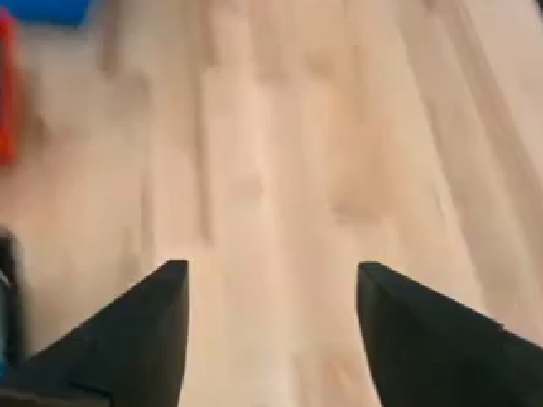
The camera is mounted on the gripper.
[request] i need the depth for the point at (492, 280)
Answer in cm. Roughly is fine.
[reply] 44
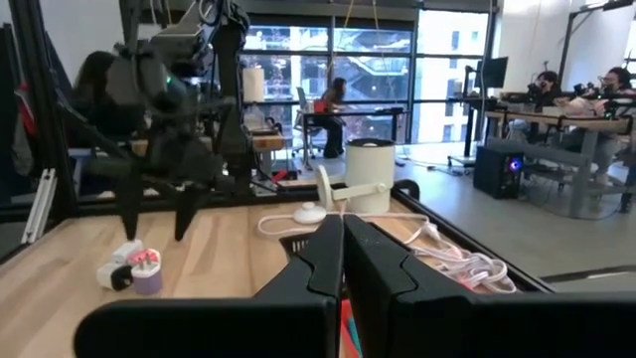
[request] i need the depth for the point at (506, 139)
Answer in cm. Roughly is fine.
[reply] 345
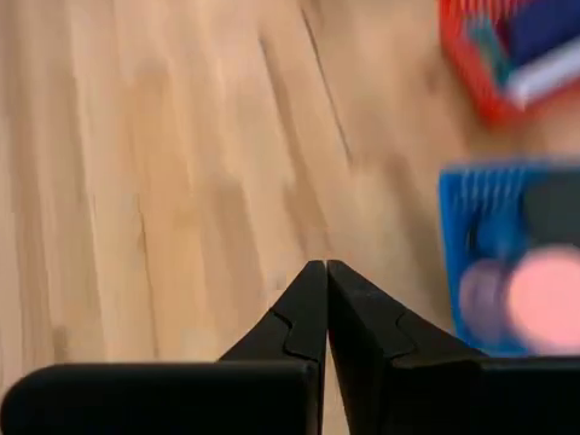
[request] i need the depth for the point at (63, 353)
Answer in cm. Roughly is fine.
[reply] 31
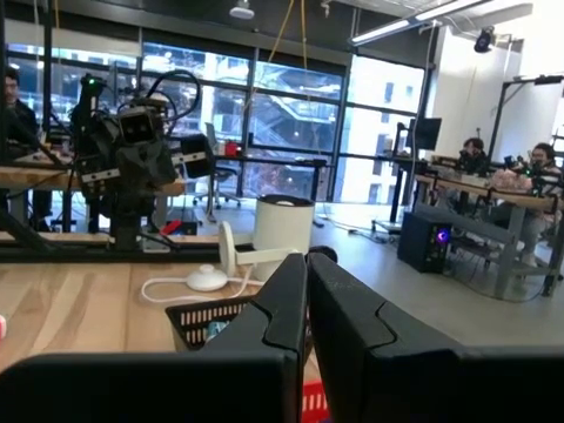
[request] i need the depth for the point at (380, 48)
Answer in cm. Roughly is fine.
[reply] 483
